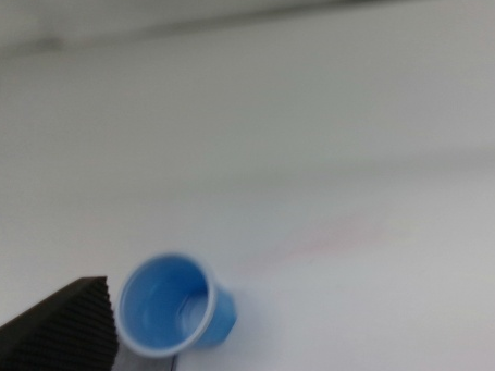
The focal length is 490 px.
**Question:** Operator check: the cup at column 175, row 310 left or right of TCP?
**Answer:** Left

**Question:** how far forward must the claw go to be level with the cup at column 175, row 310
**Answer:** Approximately 235 mm

